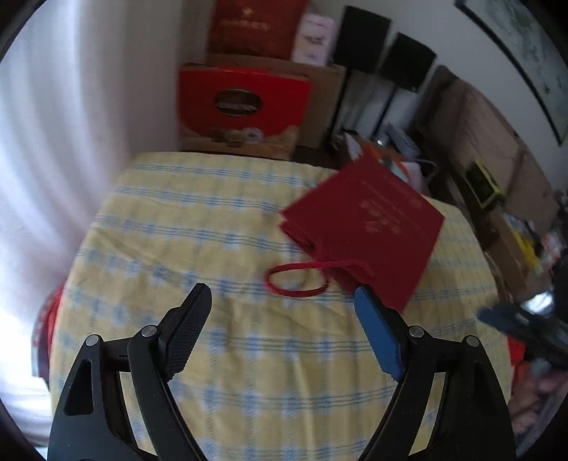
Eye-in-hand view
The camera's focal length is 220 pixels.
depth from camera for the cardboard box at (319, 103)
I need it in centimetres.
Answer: around 51.9 cm
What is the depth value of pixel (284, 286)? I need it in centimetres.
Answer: around 18.2 cm
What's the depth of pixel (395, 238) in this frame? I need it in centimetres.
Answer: around 19.9 cm
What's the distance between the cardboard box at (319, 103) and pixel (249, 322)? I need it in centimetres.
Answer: around 56.5 cm
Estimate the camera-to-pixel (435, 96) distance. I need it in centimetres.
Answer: around 67.6 cm
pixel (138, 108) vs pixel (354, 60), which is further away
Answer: pixel (354, 60)
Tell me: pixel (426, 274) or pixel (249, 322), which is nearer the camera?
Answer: pixel (249, 322)
